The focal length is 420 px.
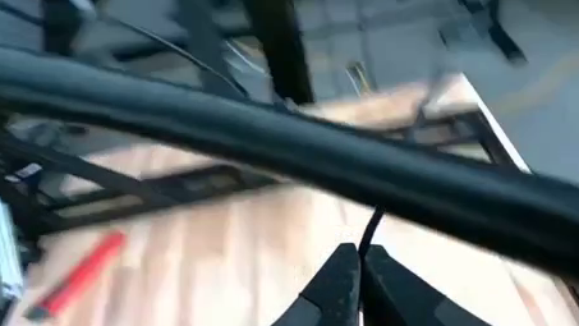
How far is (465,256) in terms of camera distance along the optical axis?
498 millimetres

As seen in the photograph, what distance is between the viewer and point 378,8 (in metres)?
2.758

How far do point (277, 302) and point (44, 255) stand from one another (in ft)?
1.323

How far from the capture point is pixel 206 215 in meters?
0.651

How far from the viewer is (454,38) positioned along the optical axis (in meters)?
2.297

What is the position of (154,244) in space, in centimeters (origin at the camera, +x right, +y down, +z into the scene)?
(-20.3, 12.4, 63.3)

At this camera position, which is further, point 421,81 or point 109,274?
point 421,81

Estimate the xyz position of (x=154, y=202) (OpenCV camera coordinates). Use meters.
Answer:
(-0.212, 0.063, 0.666)

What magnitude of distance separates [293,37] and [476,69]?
5.106 ft

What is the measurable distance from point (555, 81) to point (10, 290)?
7.152ft

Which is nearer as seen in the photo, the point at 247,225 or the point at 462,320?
the point at 462,320

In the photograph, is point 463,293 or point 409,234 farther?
point 409,234

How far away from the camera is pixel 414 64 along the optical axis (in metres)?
2.229

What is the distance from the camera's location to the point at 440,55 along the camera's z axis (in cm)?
223.3

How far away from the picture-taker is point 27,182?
2.209 feet

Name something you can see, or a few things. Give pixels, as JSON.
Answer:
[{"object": "cord", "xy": [368, 229]}]

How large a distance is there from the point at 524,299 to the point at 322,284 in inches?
18.38

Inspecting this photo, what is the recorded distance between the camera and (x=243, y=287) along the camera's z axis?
1.786 feet
